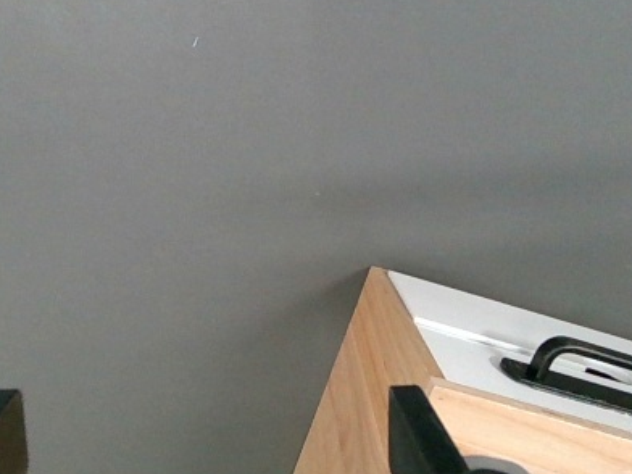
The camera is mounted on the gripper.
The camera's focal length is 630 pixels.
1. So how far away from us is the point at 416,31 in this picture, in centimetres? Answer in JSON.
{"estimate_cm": 52.9}
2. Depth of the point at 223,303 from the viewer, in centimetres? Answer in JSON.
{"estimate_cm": 58.6}
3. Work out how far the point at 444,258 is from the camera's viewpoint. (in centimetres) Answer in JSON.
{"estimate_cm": 59.2}
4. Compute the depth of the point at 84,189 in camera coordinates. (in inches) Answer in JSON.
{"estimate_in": 21.3}
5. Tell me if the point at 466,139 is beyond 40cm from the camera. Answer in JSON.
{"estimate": true}
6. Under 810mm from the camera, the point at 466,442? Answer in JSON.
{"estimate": true}
